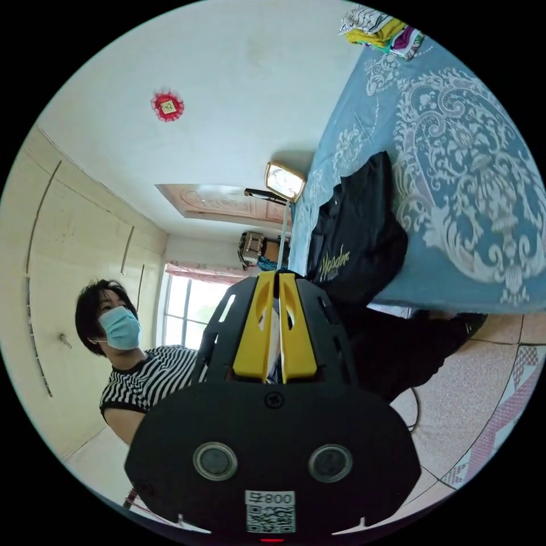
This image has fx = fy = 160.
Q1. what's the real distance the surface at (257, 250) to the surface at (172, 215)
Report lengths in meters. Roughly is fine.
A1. Somewhere around 2.00 meters.

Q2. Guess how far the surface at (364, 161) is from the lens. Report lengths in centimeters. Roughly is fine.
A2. The camera is 42 centimeters from the surface at (364, 161).

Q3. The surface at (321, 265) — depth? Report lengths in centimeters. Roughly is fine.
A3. About 72 centimeters.

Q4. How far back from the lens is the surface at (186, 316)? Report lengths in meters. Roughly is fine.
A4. The surface at (186, 316) sits about 4.17 meters away.

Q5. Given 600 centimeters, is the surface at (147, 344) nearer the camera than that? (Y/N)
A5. Y

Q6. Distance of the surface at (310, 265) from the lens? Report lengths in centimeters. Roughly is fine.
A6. 88 centimeters from the camera.

